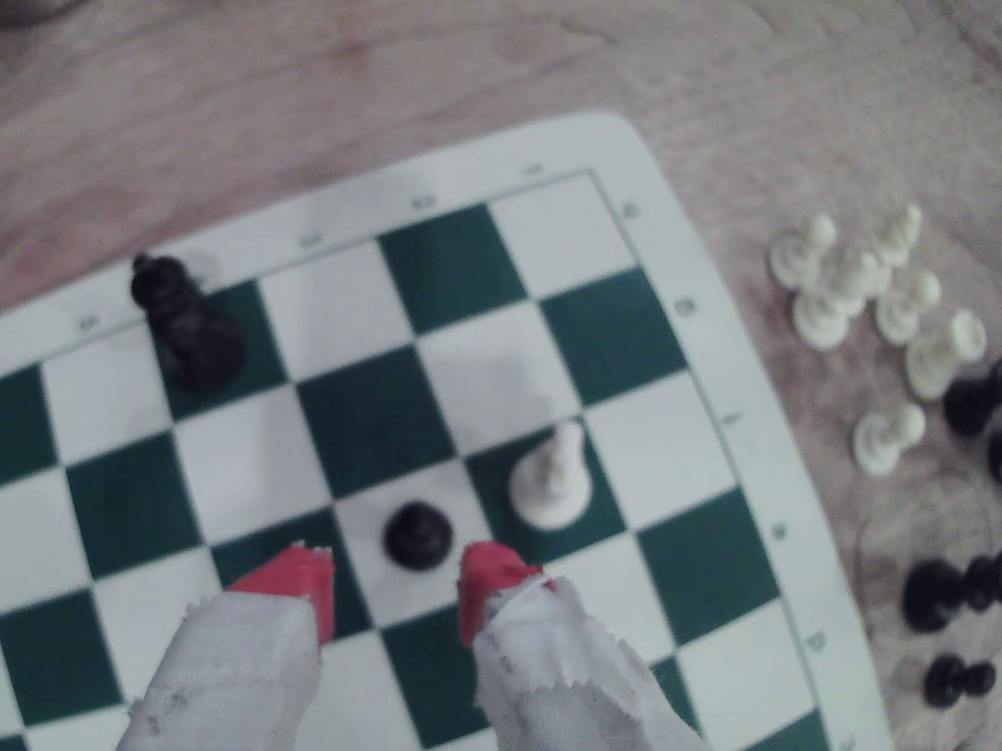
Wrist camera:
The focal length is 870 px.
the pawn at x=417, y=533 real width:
1.8 cm
